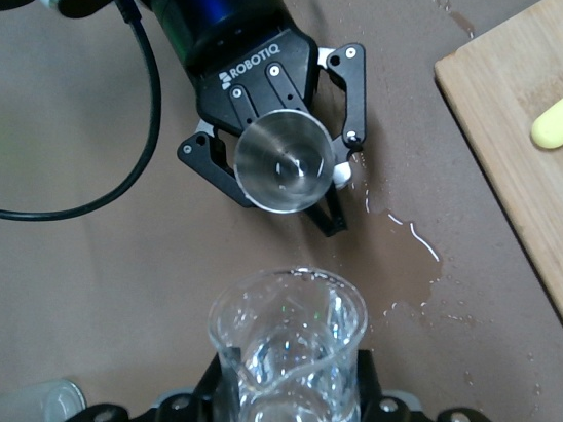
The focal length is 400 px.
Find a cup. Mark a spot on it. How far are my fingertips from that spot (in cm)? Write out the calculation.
Where the fingertips would meet: at (296, 371), depth: about 16.4 cm
Cup: at (287, 328), depth: about 14.8 cm
Forward = object depth - fingertip depth = 14.8 - 16.4 = -1.6 cm
Right of the fingertips: about -0.3 cm
Down from the fingertips: about -2.2 cm
Total distance = sqrt(forward^2 + right^2 + down^2) = sqrt((-1.6)^2 + (-0.3)^2 + (-2.2)^2) = 2.7 cm
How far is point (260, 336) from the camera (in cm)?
14.5
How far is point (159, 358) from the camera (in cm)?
35.2
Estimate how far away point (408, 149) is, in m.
0.291
